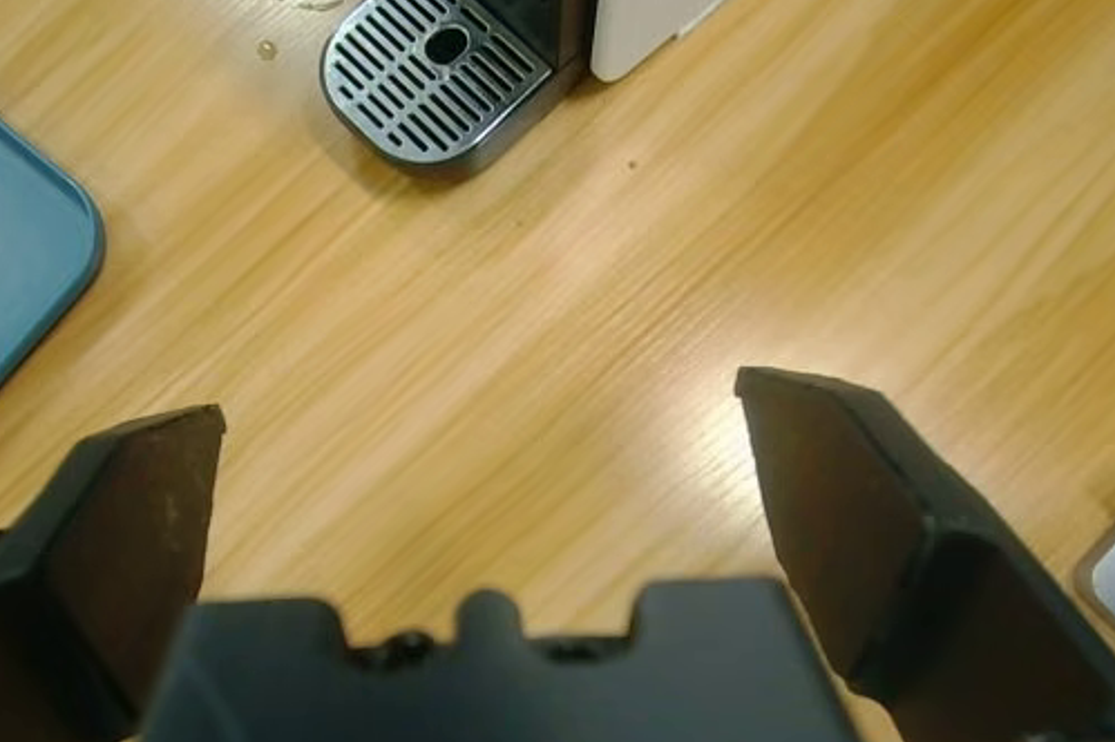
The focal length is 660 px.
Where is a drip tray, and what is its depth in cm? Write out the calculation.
Pixel: (427, 74)
Edge pixels: (355, 9), (493, 137)
Size in pixels = √((493 − 355)² + (137 − 9)²) = 188 px
Physical size ≈ 8.3 cm
Distance from the camera = focal length × physical size / size in pixels = 660 × 8.3 / 188 = 29.1 cm
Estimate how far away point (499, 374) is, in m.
0.283
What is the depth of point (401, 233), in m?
0.295
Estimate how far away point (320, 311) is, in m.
0.292
